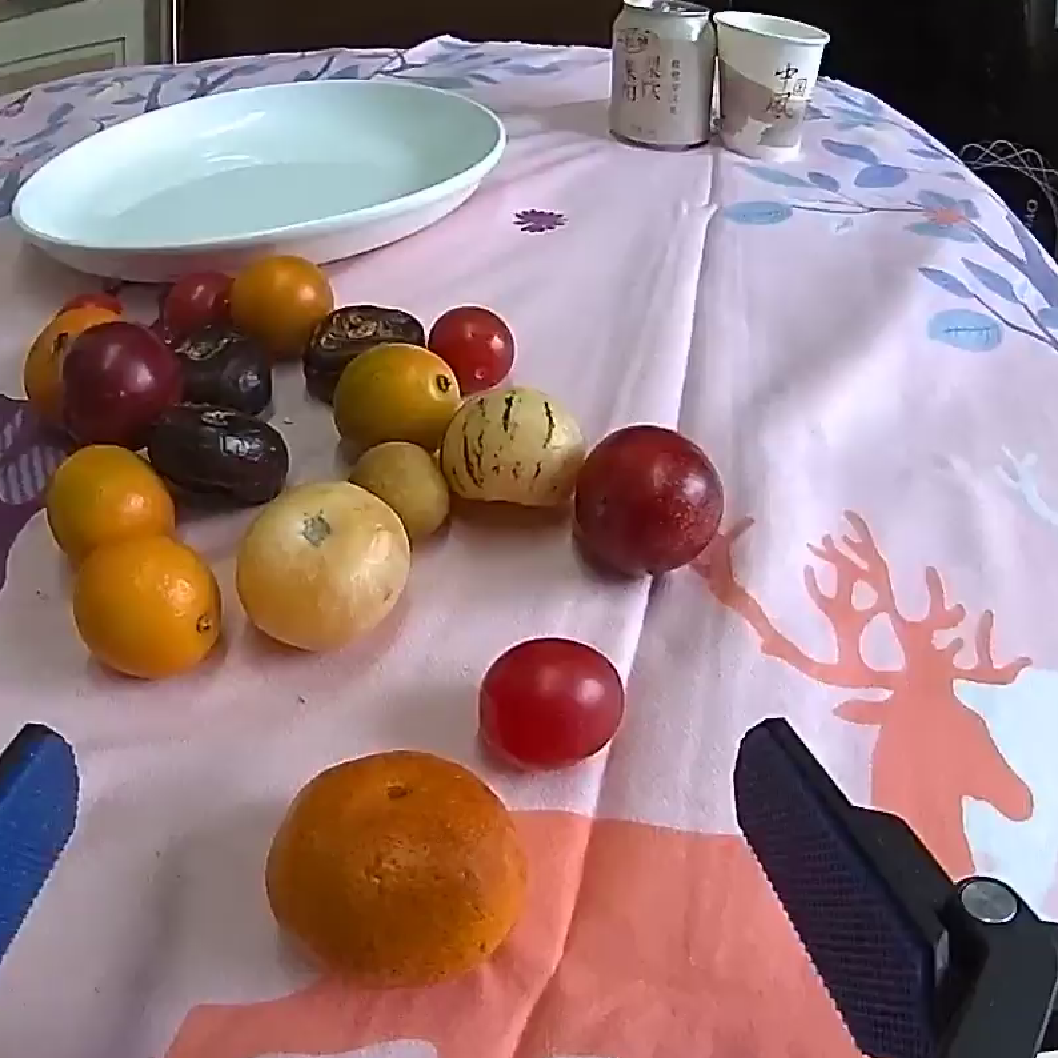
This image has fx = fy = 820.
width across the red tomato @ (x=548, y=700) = 3.1 cm
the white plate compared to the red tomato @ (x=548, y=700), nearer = the red tomato
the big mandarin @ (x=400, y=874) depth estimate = 12.2 cm
